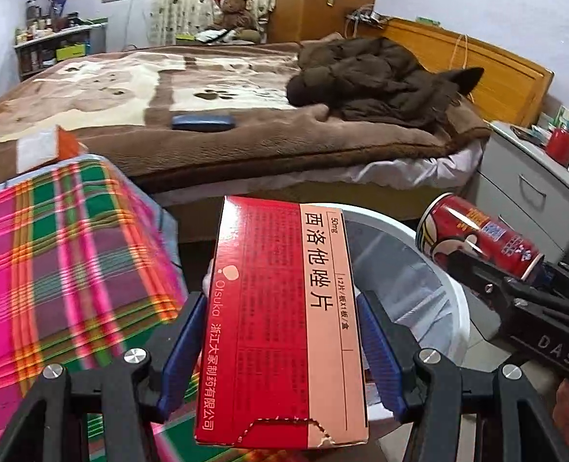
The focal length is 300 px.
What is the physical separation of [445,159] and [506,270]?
71.2cm

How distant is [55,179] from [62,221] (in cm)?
9.3

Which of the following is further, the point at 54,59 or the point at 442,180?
the point at 54,59

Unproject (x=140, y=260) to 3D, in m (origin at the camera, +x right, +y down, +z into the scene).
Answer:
(-0.133, 0.028, 0.254)

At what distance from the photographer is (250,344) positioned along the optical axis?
100 mm

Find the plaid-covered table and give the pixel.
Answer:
(18,274)

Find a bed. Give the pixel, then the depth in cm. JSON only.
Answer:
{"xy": [188, 104], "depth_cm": 74.4}

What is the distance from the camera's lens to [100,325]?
0.638 ft

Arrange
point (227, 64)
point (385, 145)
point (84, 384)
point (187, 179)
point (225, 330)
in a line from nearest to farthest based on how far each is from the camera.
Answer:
point (84, 384)
point (225, 330)
point (187, 179)
point (385, 145)
point (227, 64)

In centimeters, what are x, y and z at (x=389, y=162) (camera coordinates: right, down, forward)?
(25.3, -16.3, 67.7)

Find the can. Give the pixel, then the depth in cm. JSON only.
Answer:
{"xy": [475, 235], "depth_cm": 16.6}

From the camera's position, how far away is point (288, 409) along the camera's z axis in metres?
0.086

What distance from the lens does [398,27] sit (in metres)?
1.357

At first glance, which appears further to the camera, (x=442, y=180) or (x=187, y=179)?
(x=442, y=180)

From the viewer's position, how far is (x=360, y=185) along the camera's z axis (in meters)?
0.679

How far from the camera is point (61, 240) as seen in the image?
0.817 feet

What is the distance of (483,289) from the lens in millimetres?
136

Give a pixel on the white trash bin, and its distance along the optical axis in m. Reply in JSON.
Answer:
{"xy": [446, 289], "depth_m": 0.280}

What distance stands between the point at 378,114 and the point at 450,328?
26.11 inches

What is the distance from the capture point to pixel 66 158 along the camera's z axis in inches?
14.89

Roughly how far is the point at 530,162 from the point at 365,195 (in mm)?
480
